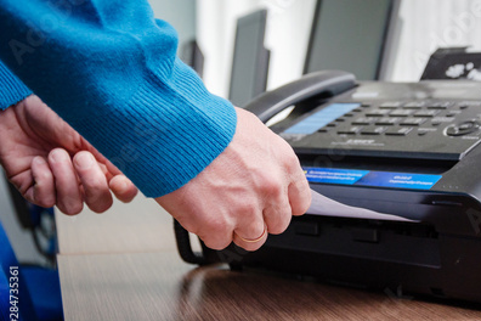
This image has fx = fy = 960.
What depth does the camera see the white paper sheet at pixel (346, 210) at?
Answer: 70.8 centimetres
